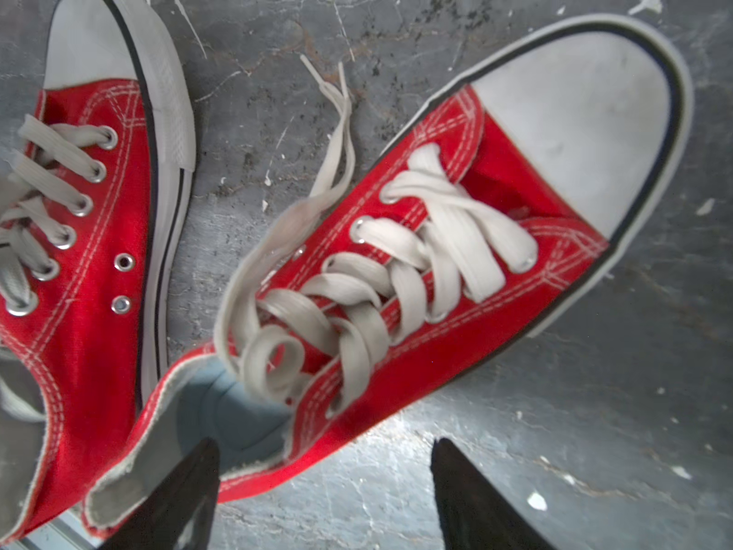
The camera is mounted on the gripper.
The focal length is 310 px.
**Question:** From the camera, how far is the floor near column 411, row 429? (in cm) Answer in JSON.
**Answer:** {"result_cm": 15.9}

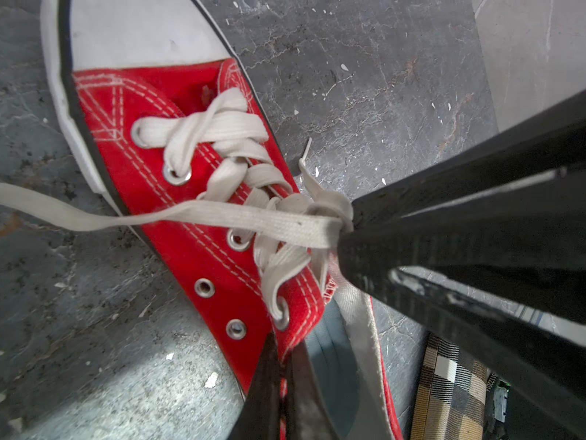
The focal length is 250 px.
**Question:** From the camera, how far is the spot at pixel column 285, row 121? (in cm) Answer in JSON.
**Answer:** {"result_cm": 17.6}

